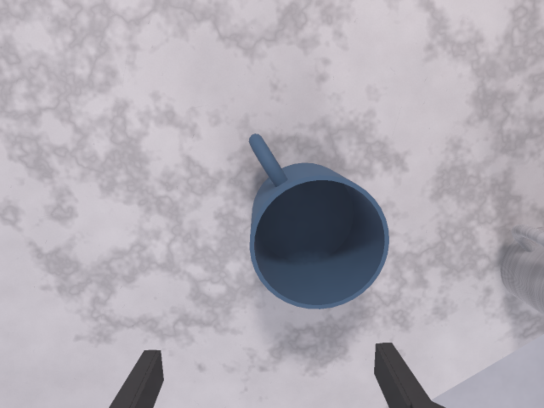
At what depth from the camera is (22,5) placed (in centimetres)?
26.0

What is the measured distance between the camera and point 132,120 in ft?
0.920

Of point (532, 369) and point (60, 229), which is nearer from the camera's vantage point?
point (60, 229)

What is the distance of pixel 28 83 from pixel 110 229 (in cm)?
13.1

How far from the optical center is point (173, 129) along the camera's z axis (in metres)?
0.283

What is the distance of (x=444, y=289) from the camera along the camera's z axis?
323mm

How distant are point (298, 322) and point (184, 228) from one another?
0.138 m

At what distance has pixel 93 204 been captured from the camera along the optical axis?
294mm

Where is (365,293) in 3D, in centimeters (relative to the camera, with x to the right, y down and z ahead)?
(8.7, 8.3, 32.1)

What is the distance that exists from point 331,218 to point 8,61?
0.935ft

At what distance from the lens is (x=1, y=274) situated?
304 millimetres

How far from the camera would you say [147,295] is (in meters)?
0.313

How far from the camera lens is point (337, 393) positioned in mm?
343

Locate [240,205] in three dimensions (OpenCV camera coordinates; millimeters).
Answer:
(-27, 1, 299)

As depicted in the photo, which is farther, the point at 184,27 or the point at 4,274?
the point at 4,274

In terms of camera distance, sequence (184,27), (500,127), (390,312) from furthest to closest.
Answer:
(390,312) > (500,127) > (184,27)

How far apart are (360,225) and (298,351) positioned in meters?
0.142
